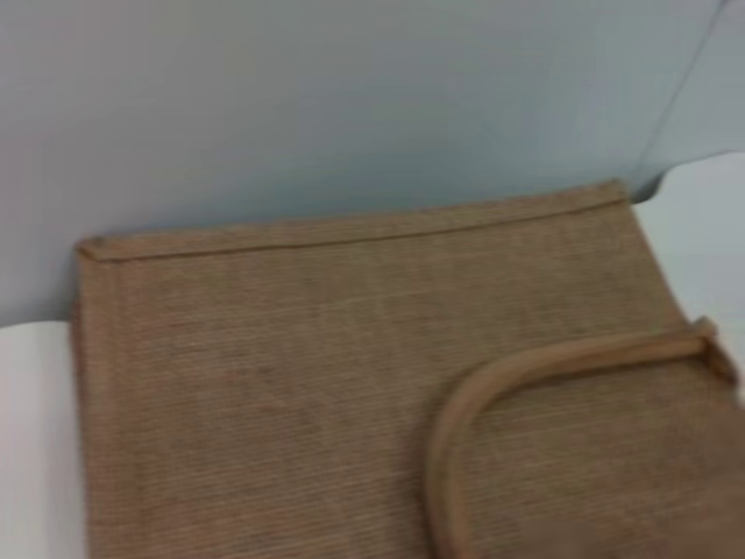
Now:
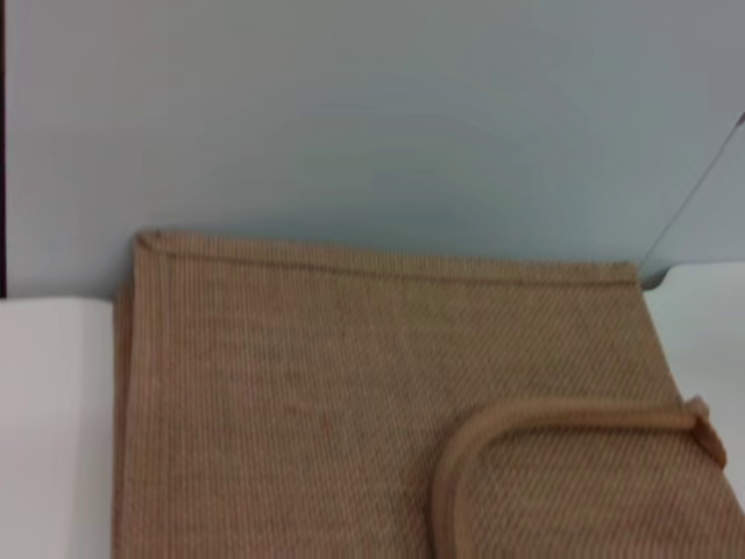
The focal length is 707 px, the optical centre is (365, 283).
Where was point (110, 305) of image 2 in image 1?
[64, 324]
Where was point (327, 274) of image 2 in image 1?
[289, 251]
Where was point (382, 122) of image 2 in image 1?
[317, 76]
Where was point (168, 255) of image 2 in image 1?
[113, 262]
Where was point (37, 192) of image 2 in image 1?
out of view
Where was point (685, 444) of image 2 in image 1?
[695, 370]
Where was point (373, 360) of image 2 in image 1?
[348, 338]
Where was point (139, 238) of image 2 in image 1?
[80, 248]
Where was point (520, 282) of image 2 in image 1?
[500, 222]
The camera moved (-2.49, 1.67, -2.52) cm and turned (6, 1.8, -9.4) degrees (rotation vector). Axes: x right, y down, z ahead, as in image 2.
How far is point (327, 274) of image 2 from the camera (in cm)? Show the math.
In image 1: (289, 251)
Lens distortion: small
With the camera's turn undone = (289, 251) rotated by (-6, -1.8, 9.4) degrees = (267, 311)
Disparity in x = 267 - 327 = -60 px
Pixels from centre = 267 - 365 = -98 px
Depth = (focal length · move right - pixels from centre · move ahead) / disparity = (707 · (-2.49) - (-98) · (-2.52)) / (-60) = (-1760.43 - 246.96) / (-60) = -2007.39 / (-60) = 33.5 cm
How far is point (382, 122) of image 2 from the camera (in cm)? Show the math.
In image 1: (317, 76)
Lens distortion: small
With the camera's turn undone = (317, 76) rotated by (-6, -1.8, 9.4) degrees = (324, 147)
Disparity in x = 324 - 382 = -58 px
Pixels from centre = 324 - 365 = -41 px
Depth = (focal length · move right - pixels from centre · move ahead) / disparity = (707 · (-2.49) - (-41) · (-2.52)) / (-58) = (-1760.43 - 103.32) / (-58) = -1863.75 / (-58) = 32.1 cm
